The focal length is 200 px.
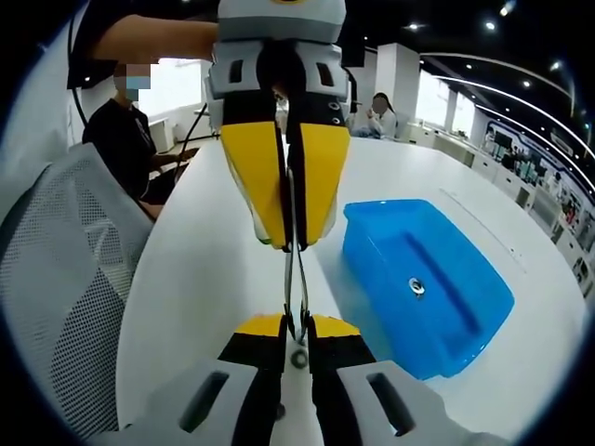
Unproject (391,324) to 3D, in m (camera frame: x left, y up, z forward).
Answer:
(-0.071, -0.075, 0.125)

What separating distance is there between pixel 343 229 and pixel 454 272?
0.478 feet

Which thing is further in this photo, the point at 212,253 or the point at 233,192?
the point at 233,192

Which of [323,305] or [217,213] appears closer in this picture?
[323,305]

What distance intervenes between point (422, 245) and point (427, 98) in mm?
5305

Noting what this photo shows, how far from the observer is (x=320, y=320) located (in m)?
0.096

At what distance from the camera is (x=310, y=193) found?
6.8cm

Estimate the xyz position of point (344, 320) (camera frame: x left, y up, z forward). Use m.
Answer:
(-0.036, -0.075, 0.143)

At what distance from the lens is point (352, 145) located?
0.597 meters

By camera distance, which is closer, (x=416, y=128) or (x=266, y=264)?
(x=266, y=264)

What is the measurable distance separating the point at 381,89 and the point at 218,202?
453.2 centimetres

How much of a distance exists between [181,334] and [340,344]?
0.125 metres

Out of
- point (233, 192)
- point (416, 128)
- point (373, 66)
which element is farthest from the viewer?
point (373, 66)

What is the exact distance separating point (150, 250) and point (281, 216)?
0.211 meters

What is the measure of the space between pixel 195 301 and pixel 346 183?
302mm

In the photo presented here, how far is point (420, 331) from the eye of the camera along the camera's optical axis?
0.093 metres

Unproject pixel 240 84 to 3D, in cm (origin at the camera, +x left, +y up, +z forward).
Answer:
(2.8, 6.8, 7.2)

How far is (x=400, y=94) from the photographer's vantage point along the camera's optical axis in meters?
2.984

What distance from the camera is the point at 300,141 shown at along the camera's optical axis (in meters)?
0.071

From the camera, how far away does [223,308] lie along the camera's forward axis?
145 mm

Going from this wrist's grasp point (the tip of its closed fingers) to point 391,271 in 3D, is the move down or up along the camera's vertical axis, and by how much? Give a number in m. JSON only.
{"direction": "up", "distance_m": 0.031}

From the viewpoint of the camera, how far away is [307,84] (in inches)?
3.06

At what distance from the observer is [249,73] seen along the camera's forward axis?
74 mm

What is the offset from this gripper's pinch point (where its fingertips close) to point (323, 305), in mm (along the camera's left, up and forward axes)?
(-16, -4, 29)

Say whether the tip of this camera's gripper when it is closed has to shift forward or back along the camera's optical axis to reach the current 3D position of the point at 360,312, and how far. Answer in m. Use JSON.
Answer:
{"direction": "forward", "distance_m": 0.023}

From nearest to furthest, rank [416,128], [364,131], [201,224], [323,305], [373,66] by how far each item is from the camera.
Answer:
[323,305]
[201,224]
[364,131]
[416,128]
[373,66]

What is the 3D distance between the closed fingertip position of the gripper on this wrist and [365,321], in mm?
55
